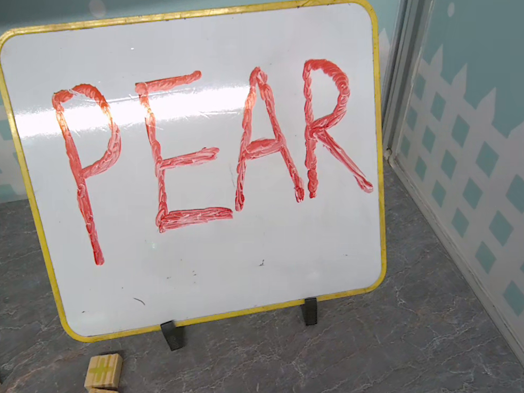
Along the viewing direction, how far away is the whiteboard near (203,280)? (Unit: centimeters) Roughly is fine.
Roughly 38 cm
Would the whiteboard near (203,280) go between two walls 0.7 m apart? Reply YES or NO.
YES
